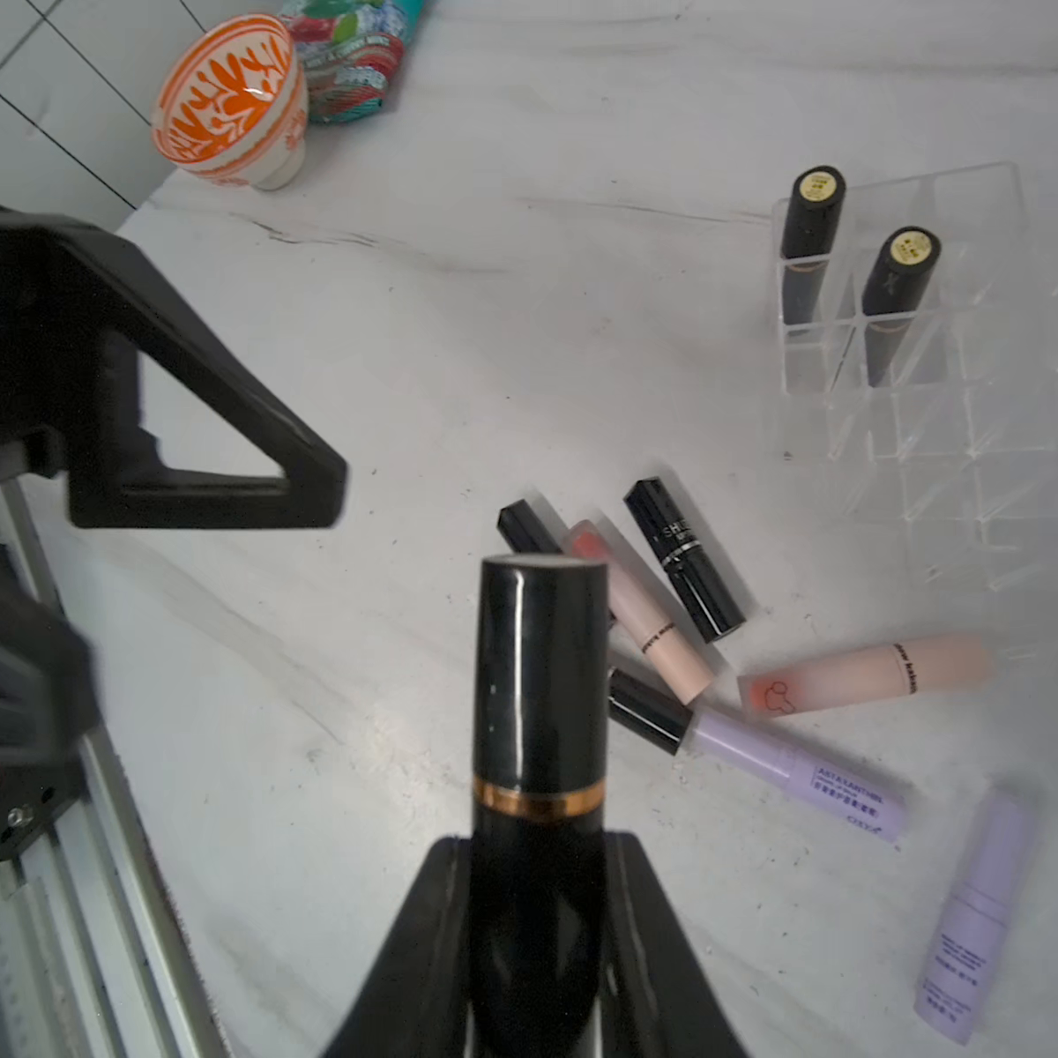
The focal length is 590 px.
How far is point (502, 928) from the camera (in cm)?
8.0
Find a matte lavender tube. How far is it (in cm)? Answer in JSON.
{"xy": [814, 780], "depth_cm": 23.4}
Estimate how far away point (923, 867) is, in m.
0.231
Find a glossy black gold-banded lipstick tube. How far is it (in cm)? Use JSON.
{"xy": [537, 843], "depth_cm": 8.0}
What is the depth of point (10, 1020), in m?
0.330
